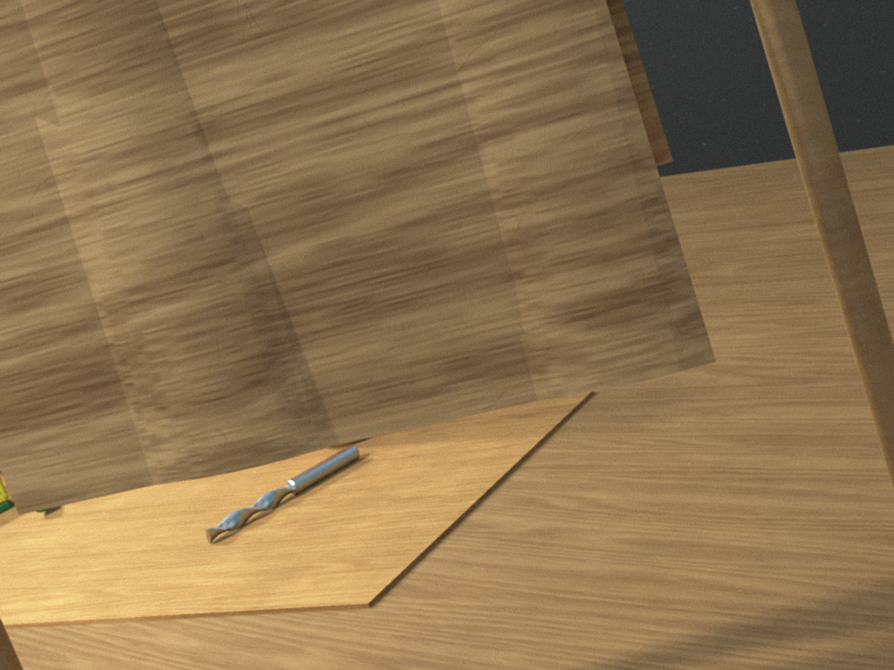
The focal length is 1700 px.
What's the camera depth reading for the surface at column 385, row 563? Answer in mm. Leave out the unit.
877
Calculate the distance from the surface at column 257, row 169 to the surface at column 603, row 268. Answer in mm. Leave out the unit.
124
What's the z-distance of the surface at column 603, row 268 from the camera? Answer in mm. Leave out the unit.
549
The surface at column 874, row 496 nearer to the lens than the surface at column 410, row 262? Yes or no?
No
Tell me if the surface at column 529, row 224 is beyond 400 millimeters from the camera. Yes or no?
Yes
